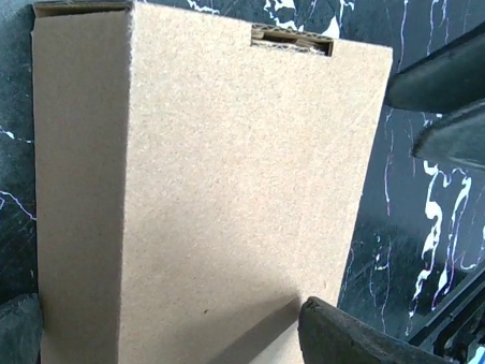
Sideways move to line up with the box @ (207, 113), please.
Right by 1.0 centimetres.
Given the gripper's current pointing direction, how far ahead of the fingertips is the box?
0.7 centimetres.
